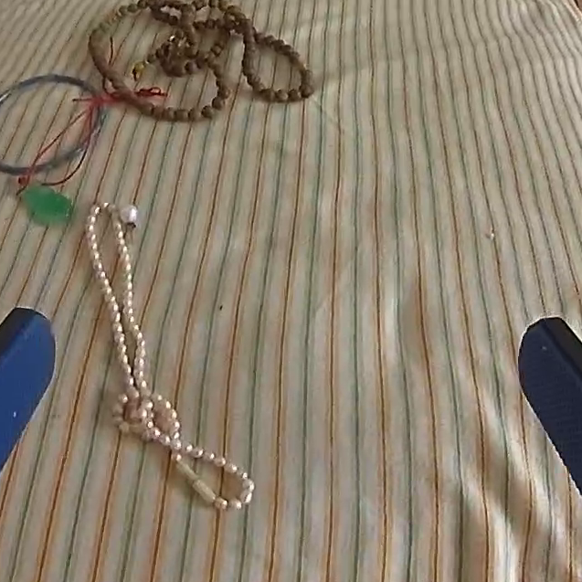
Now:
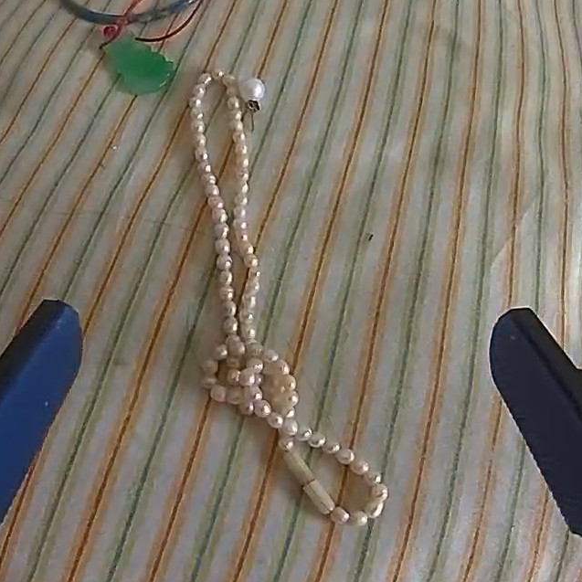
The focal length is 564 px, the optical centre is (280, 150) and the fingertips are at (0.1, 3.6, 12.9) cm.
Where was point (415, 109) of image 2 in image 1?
[252, 208]
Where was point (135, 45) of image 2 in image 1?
[42, 189]
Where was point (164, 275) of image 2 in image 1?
[79, 352]
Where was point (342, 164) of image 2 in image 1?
[198, 257]
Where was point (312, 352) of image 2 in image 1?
[187, 392]
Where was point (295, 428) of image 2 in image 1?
[180, 445]
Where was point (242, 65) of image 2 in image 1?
[121, 195]
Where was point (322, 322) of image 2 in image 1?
[192, 370]
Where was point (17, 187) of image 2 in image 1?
out of view
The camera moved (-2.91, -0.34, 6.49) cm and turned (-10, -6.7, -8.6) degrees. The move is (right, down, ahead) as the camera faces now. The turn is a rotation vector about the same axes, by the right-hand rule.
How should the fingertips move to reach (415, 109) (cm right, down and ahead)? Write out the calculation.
Match in image 1: (252, 208)
Lens distortion: small
With the camera's turn undone = (252, 208) rotated by (10, 6.7, 8.6) degrees = (317, 110)
Shift in x = 317 - 415 = -98 px
Pixels from centre = 317 - 280 = 37 px
Depth = (focal length × move right - pixels from centre × move ahead) / shift = (564 × (-2.91) - 37 × 6.49) / (-98) = (-1641.24 - 240.13) / (-98) = -1881.37 / (-98) = 19.2 cm
Right of the camera = (x - centre x) × depth / focal length = (415 - 280) × 19.2 / 564 = 4.6 cm
Down from the camera = (y - centre y) × depth / focal length = (109 - 150) × 19.2 / 564 = -1.4 cm
Offset = (right, down, depth) - fingertips = (4.6, -1.4, 19.2) - (0.1, 3.6, 12.9) = (4.5, -5.0, 6.3) cm
Between the fingers? no
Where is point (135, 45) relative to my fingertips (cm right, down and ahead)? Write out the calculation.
Match in image 1: (42, 189)
Lens distortion: too large to triangulate
Depth ≈ 19.5 cm
Right of the camera ≈ -5.2 cm
Down from the camera ≈ -3.8 cm
Offset = (right, down, depth) - fingertips = (-5.2, -3.8, 19.5) - (0.1, 3.6, 12.9) = (-5.3, -7.4, 6.6) cm
Between the fingers? no
